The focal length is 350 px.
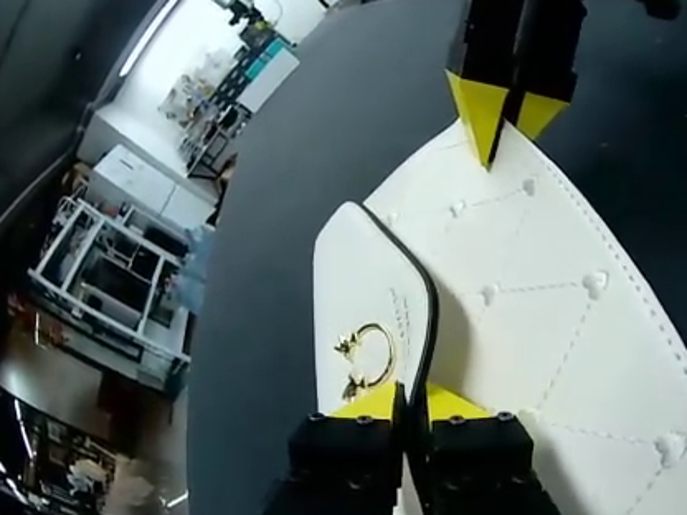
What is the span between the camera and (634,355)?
6.4 centimetres

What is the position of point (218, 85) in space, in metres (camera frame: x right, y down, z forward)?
(-2.010, -2.587, 4.662)

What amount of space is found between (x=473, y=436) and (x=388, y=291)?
3.29 inches

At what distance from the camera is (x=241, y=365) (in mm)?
344

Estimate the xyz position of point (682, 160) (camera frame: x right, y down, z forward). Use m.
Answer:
(0.156, -0.048, 0.101)

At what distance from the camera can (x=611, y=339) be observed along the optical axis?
0.236 ft

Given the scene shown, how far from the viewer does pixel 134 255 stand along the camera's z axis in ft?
11.844

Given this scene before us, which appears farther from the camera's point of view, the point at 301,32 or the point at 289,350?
the point at 301,32

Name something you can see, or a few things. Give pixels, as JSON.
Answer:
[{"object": "gold clasp", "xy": [364, 352]}]

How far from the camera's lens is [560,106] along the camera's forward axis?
0.117 metres

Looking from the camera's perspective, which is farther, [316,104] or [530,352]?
[316,104]

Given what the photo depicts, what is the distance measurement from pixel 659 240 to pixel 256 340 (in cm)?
33.8

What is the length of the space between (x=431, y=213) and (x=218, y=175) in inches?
216.91

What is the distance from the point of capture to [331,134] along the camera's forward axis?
0.468m

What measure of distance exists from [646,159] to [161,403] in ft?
13.852

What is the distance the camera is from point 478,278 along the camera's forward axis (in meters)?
0.122

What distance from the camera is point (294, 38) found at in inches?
174.45

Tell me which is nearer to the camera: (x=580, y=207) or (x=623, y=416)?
(x=623, y=416)
